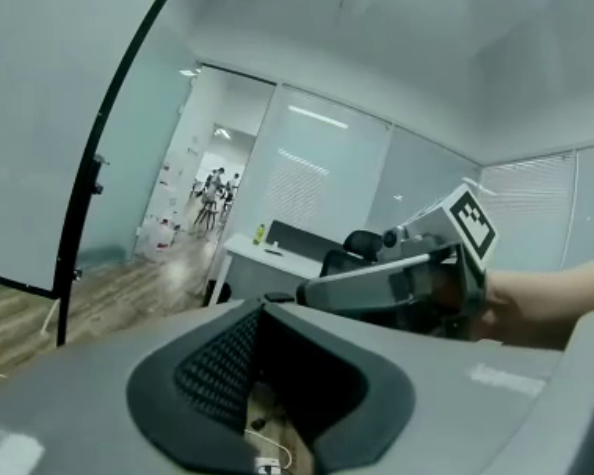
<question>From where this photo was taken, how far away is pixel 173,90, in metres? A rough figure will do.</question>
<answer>1.82 metres.</answer>
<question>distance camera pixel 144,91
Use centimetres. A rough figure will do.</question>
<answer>153 centimetres.</answer>
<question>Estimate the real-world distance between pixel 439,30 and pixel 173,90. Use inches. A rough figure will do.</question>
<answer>124 inches.</answer>
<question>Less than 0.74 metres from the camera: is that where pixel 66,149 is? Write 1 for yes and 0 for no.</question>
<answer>1</answer>
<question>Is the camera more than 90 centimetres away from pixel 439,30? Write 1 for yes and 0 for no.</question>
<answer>1</answer>
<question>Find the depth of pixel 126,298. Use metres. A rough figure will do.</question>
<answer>1.67 metres.</answer>
